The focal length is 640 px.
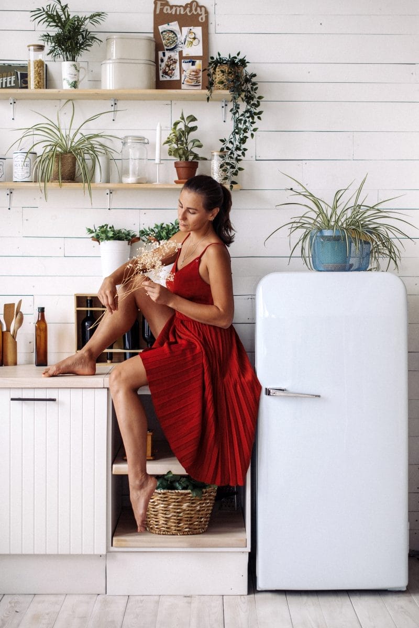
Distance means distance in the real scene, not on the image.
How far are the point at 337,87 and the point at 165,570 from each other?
7.17 feet

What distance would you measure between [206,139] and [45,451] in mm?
1511

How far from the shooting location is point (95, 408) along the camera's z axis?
2389 mm

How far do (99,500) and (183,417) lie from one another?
0.46 meters

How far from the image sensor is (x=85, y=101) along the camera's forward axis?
9.37 feet

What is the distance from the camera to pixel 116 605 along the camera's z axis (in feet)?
7.72

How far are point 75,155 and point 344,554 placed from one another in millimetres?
1953

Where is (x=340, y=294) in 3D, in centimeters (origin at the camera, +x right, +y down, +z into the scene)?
(48, -7, 234)

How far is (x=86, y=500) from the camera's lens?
2.39 meters

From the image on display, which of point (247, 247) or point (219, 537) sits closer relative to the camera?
point (219, 537)

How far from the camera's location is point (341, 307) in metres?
2.34

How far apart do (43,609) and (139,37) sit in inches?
91.1

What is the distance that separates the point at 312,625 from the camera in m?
2.20

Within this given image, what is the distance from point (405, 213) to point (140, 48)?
138 centimetres

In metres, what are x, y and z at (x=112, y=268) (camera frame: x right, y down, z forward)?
(-0.41, -0.19, 2.72)

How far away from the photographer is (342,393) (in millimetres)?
2352

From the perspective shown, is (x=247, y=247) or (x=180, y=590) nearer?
(x=180, y=590)

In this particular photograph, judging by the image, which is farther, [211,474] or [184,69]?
[184,69]

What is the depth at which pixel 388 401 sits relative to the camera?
237 centimetres

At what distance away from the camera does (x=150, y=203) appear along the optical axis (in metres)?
2.88

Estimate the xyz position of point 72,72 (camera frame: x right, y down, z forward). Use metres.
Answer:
(-0.59, -1.03, 2.71)
